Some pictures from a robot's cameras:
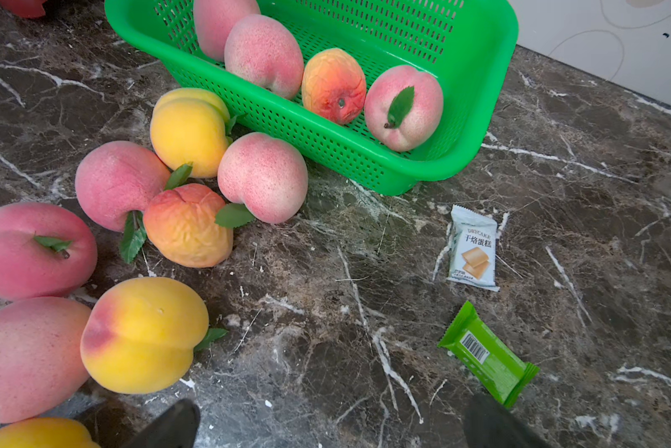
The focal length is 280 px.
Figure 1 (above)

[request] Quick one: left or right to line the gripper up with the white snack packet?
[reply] right
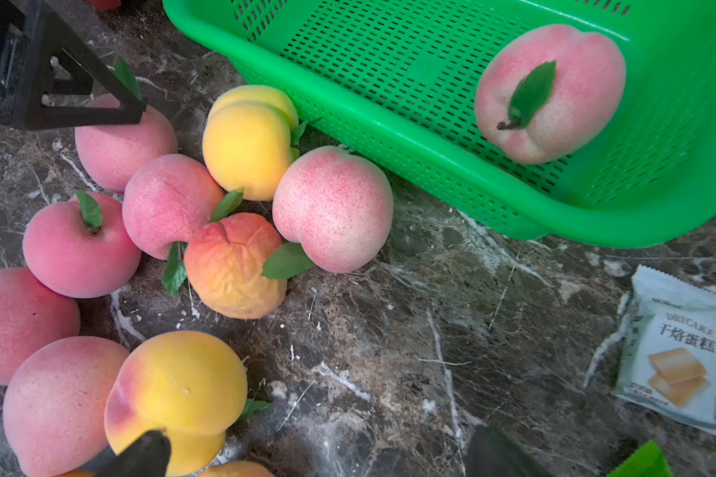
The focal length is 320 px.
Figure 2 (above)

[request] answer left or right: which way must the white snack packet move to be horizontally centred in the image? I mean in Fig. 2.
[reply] left
